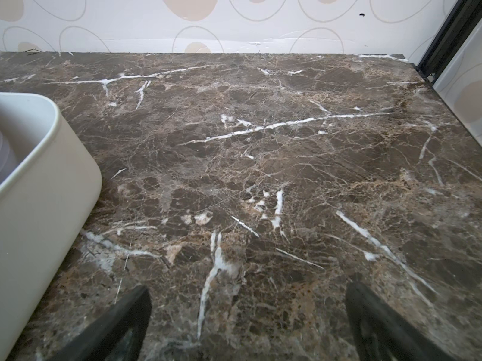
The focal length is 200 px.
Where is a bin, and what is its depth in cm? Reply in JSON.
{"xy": [22, 234], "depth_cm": 13.0}
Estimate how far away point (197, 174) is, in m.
0.214
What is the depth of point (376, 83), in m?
0.306
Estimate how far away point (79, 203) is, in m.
0.168
